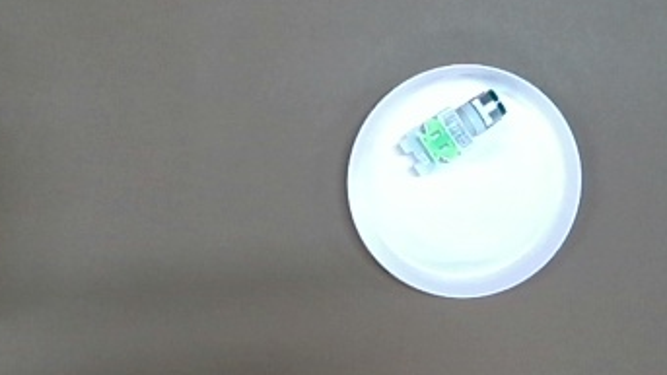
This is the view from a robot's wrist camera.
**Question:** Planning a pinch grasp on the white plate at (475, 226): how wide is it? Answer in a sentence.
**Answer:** The real-world width of the white plate at (475, 226) is close to 7.2 inches.

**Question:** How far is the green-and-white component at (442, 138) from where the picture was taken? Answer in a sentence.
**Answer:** The distance from the camera to the green-and-white component at (442, 138) is 22.8 inches.

